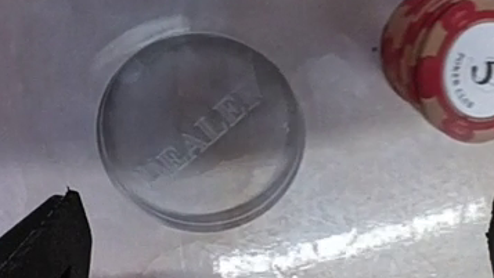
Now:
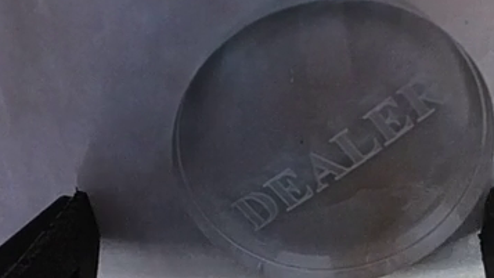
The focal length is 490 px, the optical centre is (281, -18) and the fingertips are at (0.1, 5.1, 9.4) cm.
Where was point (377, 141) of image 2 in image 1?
[224, 124]
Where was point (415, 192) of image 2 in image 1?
[258, 162]
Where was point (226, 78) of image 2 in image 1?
[126, 90]
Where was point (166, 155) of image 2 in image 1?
[93, 145]
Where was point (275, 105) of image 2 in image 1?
[158, 104]
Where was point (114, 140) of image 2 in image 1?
[60, 138]
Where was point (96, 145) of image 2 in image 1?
[49, 143]
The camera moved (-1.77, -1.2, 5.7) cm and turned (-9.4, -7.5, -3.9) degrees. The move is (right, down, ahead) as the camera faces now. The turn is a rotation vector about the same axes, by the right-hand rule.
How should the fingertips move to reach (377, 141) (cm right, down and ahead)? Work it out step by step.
In image 1: (224, 124)
Lens distortion: small
Corrected for the turn = (224, 124) rotated by (9.4, 7.5, 3.9) degrees = (283, 37)
Parallax in y = 37 - 141 = -104 px
Pixels from centre = 37 - (-18) = 55 px
Depth = (focal length * move down - pixels from centre * move ahead) / parallax = (490 * (-1.2) - 55 * 5.7) / (-104) = (-588 - 313.5) / (-104) = -901.5 / (-104) = 8.7 cm
Right of the camera ~ 1.8 cm
Down from the camera ~ 3.0 cm
Offset = (right, down, depth) - fingertips = (1.8, 3.0, 8.7) - (0.1, 5.1, 9.4) = (1.7, -2.1, -0.7) cm
Between the fingers? no
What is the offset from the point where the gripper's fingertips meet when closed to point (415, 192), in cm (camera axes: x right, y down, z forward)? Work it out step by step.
In image 1: (258, 162)
Lens distortion: noticeable, but triangulation still works here
Corrected for the turn = (258, 162) rotated by (9.4, 7.5, 3.9) degrees = (313, 76)
Parallax in y = 76 - 192 = -116 px
Pixels from centre = 76 - (-18) = 94 px
Depth = (focal length * move down - pixels from centre * move ahead) / parallax = (490 * (-1.2) - 94 * 5.7) / (-116) = (-588 - 535.8) / (-116) = -1123.8 / (-116) = 9.7 cm
Right of the camera ~ 2.9 cm
Down from the camera ~ 4.5 cm
Offset = (right, down, depth) - fingertips = (2.9, 4.5, 9.7) - (0.1, 5.1, 9.4) = (2.8, -0.6, 0.3) cm
Between the fingers? maybe
